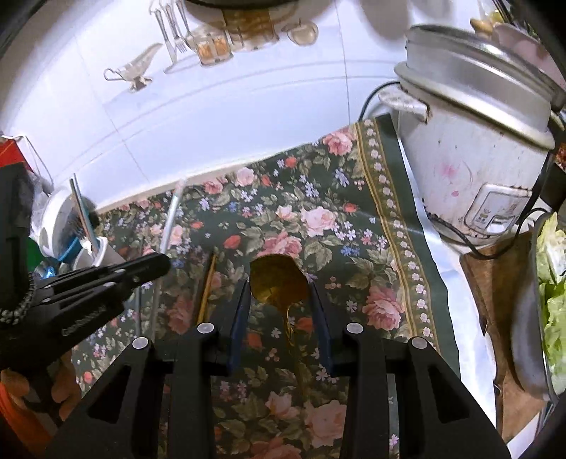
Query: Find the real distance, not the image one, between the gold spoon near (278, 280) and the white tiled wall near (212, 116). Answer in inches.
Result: 13.1 inches
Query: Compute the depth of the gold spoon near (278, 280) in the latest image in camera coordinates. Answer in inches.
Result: 4.7 inches
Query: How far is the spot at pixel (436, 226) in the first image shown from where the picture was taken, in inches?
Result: 9.5 inches
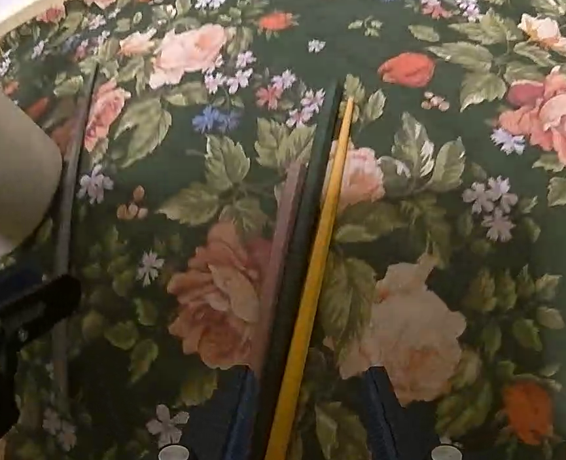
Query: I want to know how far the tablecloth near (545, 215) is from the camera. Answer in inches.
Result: 5.0 inches
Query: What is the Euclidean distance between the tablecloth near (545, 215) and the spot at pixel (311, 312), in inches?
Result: 3.8 inches
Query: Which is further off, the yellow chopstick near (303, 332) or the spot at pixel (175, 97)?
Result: The spot at pixel (175, 97)
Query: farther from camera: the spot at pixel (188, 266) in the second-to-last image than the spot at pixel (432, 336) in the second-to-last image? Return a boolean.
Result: True
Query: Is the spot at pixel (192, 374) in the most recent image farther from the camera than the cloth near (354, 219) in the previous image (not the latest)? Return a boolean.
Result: False
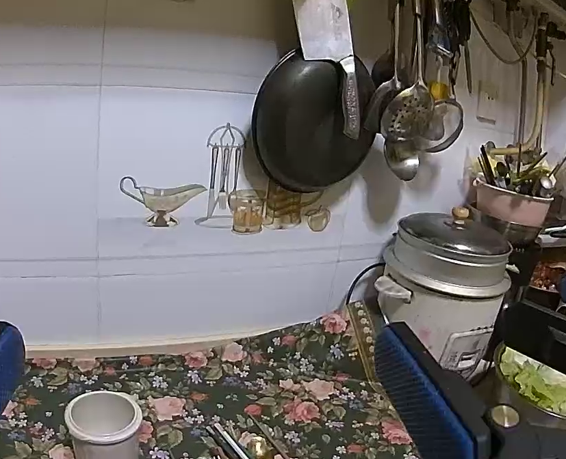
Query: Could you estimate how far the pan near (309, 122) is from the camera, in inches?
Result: 23.8 inches
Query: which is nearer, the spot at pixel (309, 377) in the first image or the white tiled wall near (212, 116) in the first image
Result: The spot at pixel (309, 377) in the first image
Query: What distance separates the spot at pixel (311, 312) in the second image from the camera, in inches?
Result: 5.5 inches
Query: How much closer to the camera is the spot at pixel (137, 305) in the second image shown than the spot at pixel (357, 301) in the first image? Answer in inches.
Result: 2.9 inches
